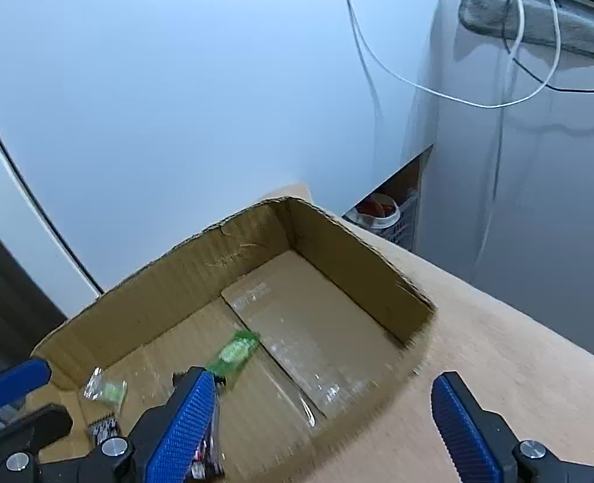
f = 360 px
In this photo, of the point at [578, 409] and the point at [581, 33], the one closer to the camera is the point at [578, 409].
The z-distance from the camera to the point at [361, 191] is 22in.
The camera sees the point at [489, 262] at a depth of 28in.
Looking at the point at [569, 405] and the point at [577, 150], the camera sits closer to the point at [569, 405].
